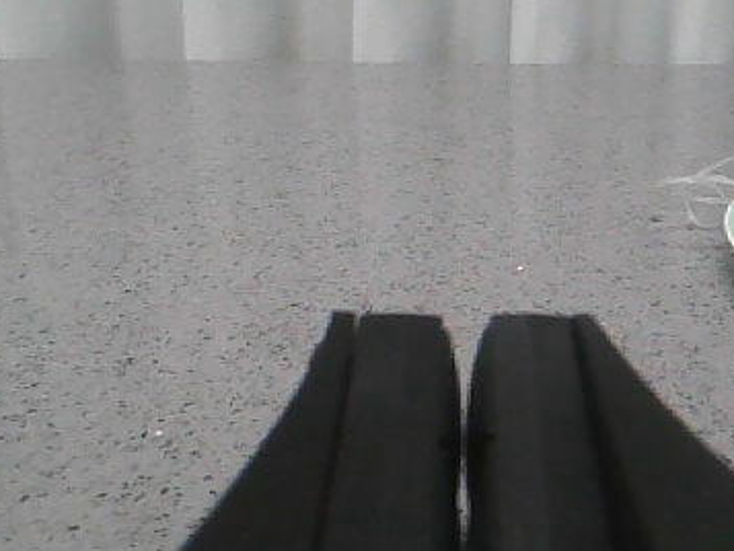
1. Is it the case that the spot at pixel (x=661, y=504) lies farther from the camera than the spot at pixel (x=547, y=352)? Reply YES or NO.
NO
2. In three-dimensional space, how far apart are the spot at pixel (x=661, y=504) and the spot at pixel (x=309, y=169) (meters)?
It's about 0.476 m.
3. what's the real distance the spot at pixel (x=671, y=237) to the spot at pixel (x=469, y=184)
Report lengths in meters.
It's about 0.116 m.
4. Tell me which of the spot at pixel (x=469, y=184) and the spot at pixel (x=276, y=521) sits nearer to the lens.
That would be the spot at pixel (x=276, y=521).
